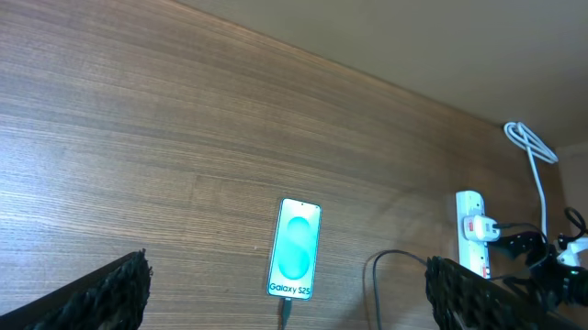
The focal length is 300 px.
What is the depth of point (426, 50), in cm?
55.2
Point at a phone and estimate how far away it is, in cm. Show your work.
Position in the image: (292, 262)
Edge pixels: (288, 297), (301, 202)
Apparent size = √((301 - 288)² + (297 - 202)²) = 96 px
True size ≈ 14.4 cm
Distance from the camera = focal length × true size / apparent size = 300 × 14.4 / 96 = 45.0 cm
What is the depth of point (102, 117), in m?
0.406
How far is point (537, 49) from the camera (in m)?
0.525
